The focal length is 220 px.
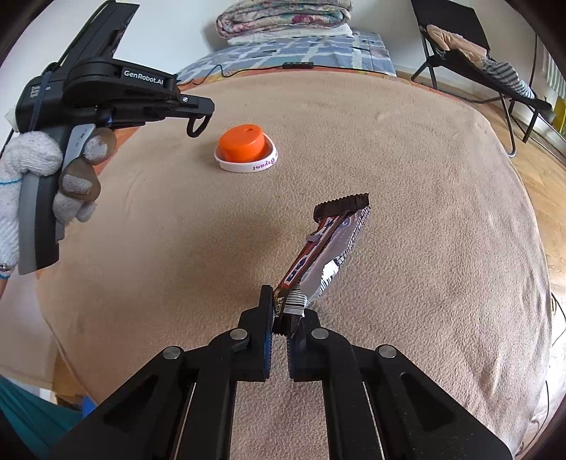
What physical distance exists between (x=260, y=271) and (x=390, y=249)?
9.3cm

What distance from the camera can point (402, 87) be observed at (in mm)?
252

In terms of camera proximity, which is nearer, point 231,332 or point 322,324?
point 231,332

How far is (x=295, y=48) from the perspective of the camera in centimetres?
58.3

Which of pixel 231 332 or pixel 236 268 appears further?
pixel 236 268

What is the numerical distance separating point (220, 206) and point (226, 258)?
0.168ft

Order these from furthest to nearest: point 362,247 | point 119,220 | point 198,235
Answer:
1. point 119,220
2. point 198,235
3. point 362,247

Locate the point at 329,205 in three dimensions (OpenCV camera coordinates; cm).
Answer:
(3.0, -1.8, 12.7)

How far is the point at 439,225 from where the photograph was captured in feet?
0.464

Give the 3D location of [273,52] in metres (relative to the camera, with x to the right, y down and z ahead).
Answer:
(-0.017, -0.669, 0.588)

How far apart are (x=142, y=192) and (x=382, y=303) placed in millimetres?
265

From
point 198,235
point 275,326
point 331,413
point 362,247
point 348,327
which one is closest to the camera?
point 331,413

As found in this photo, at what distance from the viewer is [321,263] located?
0.339 feet

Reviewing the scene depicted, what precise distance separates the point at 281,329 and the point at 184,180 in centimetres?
18.6

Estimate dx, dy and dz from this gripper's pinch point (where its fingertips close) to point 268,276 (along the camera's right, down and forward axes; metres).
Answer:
(-0.008, -0.009, 0.015)

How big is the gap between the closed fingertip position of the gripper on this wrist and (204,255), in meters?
0.070

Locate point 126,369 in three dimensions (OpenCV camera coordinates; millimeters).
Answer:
(-127, 112, 122)

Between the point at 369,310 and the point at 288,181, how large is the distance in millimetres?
122

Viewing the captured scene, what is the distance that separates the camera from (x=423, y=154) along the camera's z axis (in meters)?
0.181

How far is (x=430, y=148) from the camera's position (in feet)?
0.604

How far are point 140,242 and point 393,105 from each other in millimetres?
347

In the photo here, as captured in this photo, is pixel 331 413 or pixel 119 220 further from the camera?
pixel 119 220

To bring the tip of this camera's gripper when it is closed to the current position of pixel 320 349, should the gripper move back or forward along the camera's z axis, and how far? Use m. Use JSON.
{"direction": "back", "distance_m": 0.057}

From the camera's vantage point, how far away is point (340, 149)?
0.197 metres

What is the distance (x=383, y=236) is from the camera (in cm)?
14.5

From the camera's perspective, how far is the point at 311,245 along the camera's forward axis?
0.115 m

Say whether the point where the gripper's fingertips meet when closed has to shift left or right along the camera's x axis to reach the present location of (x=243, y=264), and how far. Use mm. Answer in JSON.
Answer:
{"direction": "left", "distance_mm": 26}
